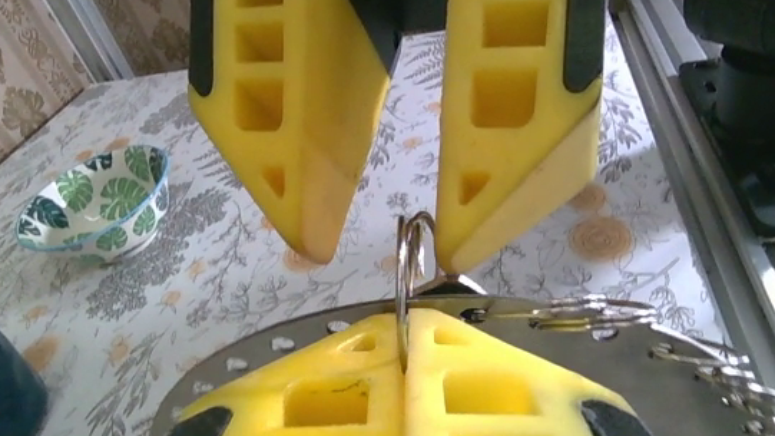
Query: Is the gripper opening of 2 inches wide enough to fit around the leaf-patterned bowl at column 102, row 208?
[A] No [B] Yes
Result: A
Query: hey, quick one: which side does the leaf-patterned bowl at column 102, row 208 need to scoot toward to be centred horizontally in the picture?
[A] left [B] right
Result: B
